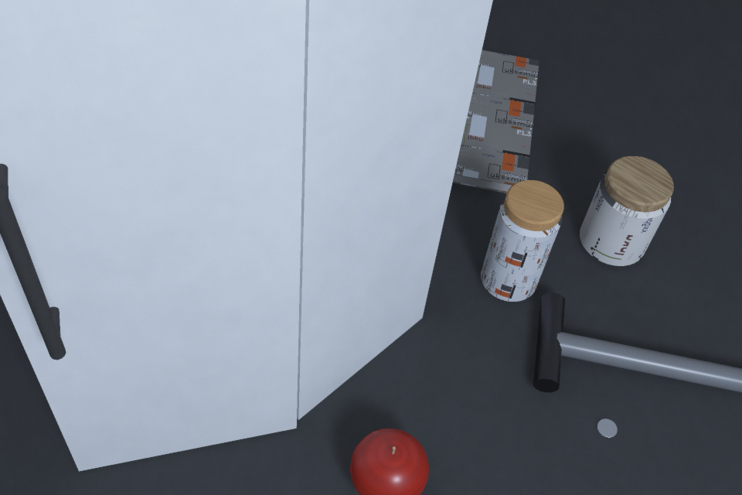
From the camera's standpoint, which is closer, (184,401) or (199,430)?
(184,401)

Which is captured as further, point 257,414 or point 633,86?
point 633,86

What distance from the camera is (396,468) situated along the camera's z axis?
78.4cm

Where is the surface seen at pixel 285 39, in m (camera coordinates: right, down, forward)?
(-0.047, -0.115, 0.487)

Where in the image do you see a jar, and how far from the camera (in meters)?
[626,210], 0.955 meters

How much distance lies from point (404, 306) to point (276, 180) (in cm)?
35.2

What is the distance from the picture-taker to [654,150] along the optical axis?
3.781 feet

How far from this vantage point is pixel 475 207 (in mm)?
1068

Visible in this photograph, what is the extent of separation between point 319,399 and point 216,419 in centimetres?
11.6

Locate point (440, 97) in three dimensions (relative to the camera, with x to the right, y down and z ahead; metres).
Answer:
(0.053, -0.114, 0.670)

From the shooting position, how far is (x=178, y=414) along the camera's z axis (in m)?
0.788

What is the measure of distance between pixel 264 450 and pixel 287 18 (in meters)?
0.498

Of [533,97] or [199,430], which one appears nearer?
[199,430]

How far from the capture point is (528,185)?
2.968 feet

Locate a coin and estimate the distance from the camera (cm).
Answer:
(607, 428), 89.5 cm

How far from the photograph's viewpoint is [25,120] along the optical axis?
0.486 m

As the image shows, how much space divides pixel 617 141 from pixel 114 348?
0.740 m

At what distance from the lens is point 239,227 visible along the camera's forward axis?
60.4cm

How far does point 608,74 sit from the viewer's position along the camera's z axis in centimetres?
124.0
